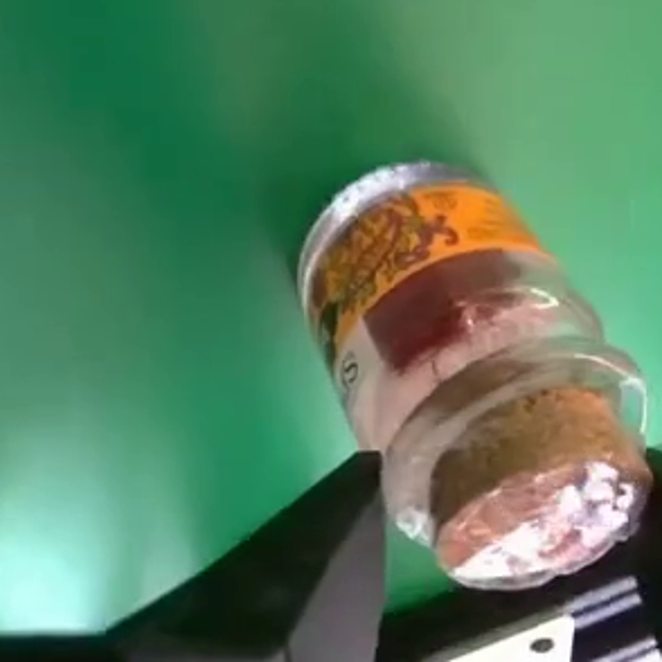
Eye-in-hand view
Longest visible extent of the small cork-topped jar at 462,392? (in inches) The real-world length of the small cork-topped jar at 462,392 comes to approximately 2.7 inches.
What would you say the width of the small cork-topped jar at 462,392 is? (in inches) The width across the small cork-topped jar at 462,392 works out to 1.6 inches.
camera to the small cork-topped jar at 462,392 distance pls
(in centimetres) The estimated depth of the small cork-topped jar at 462,392 from the camera is 9.4 centimetres.
